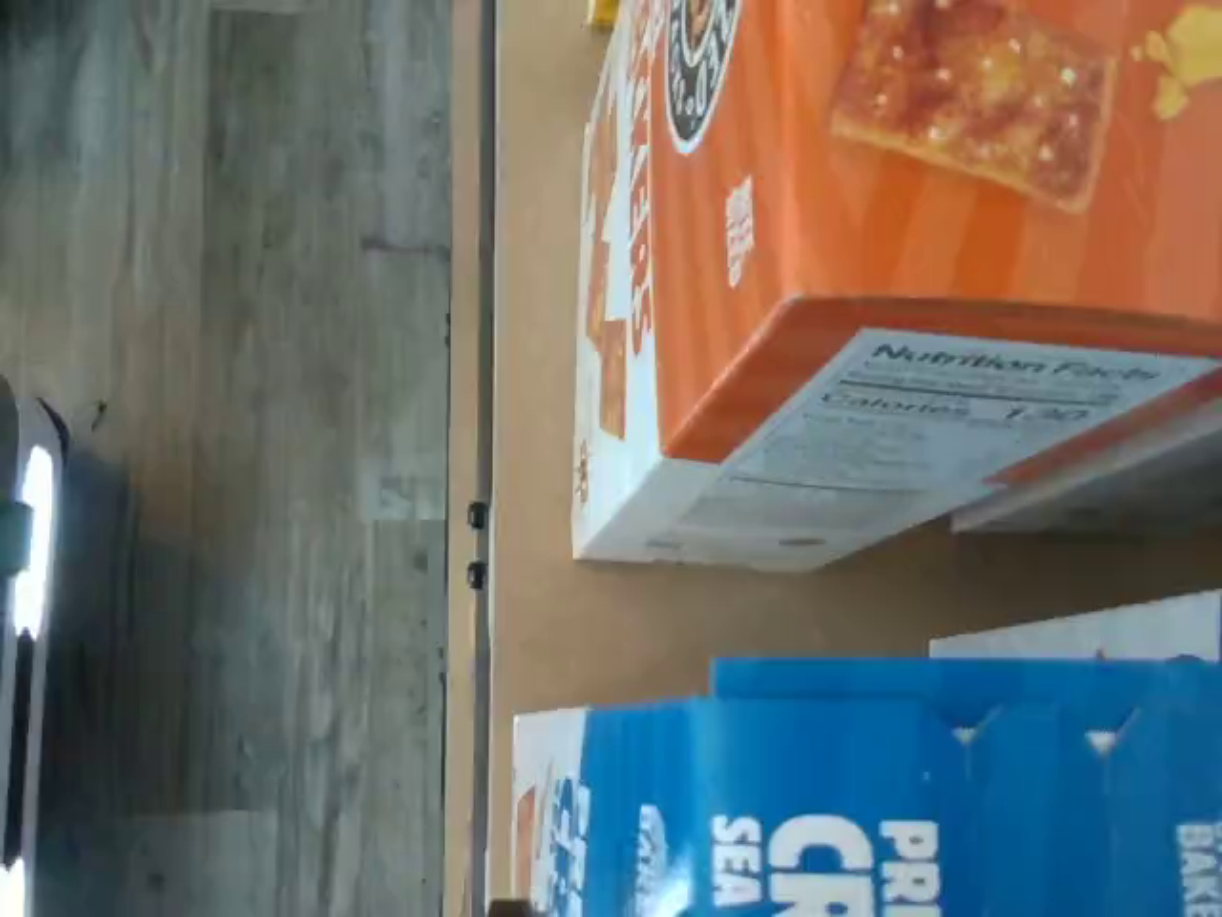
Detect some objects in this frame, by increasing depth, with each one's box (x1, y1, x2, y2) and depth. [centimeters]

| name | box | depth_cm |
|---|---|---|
| blue cracker box | [512, 663, 1222, 917] | 12.3 |
| orange cracker box | [573, 0, 1222, 569] | 13.5 |
| white cardboard box | [930, 592, 1222, 661] | 22.7 |

